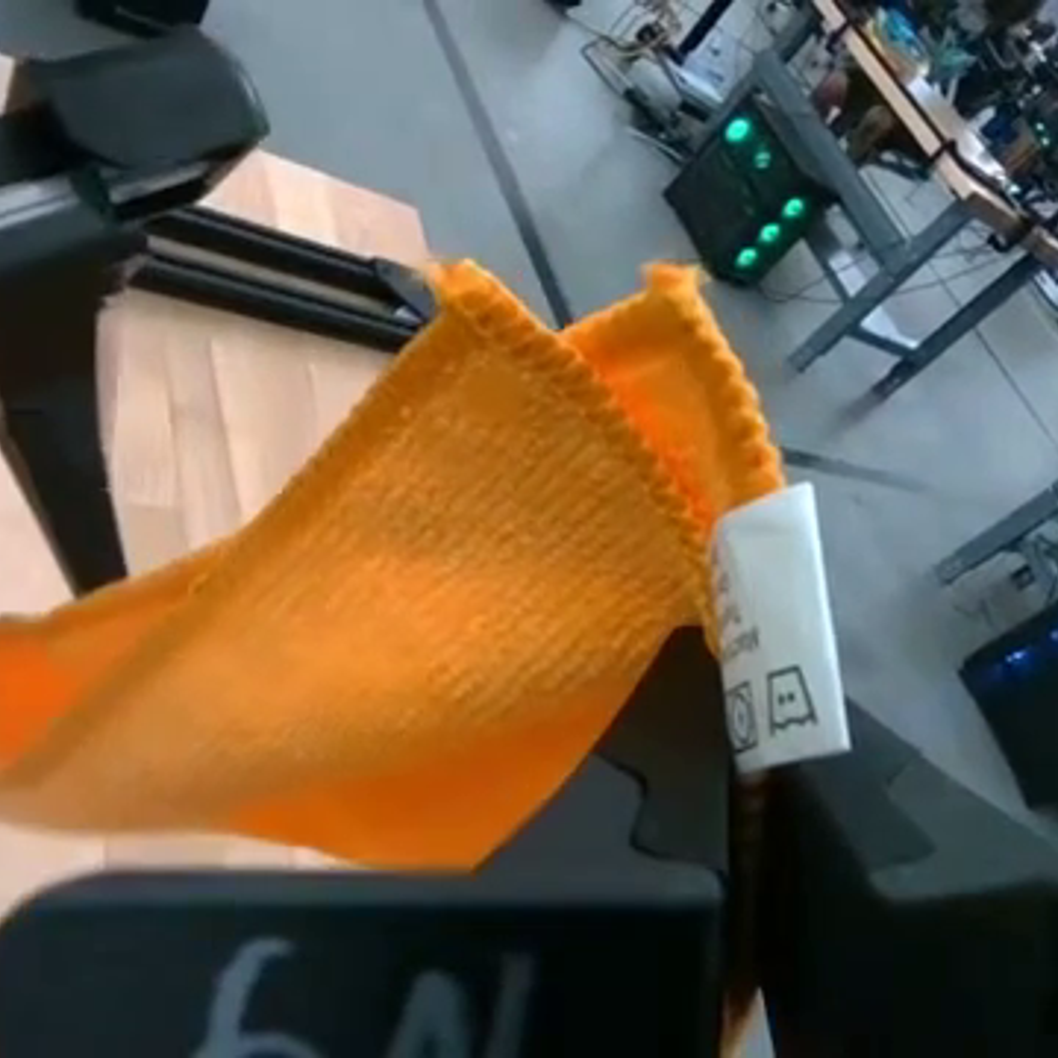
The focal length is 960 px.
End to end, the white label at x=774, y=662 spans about 0.022 m.
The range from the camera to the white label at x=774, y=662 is 0.081 m.
